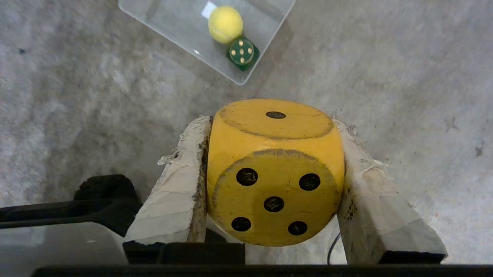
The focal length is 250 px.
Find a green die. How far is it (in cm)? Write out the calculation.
Position in the image: (243, 53)
Endpoints: (231, 42), (253, 64)
Apparent size = √((253 - 231)² + (64 - 42)²) = 31 px
Real size ≈ 5.6 cm
Depth = focal length × real size / apparent size = 250 × 5.6 / 31 = 45.2 cm
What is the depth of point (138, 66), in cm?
52.6
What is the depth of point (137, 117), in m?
0.54
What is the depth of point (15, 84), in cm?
54.7
